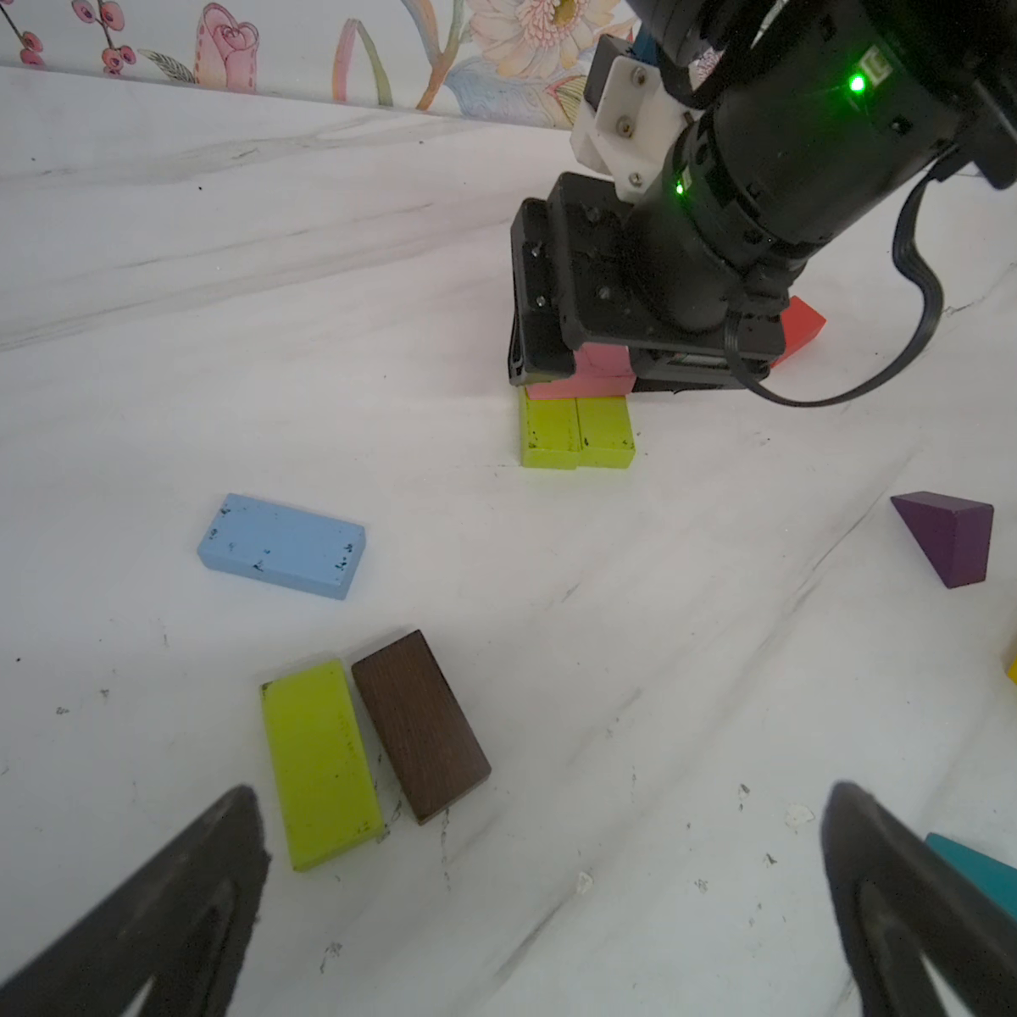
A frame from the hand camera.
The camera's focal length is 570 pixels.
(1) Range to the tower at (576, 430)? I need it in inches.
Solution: It's roughly 12 in from the lens.
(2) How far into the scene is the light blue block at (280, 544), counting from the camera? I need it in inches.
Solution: Depth: 10 in.
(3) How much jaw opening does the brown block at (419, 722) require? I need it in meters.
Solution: Just about 0.03 m.
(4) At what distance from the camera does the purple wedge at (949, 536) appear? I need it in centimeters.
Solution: I'd say 31 cm.
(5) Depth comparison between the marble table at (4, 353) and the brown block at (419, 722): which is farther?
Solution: The marble table lies farther out.
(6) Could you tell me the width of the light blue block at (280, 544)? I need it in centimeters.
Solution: About 3 cm across.
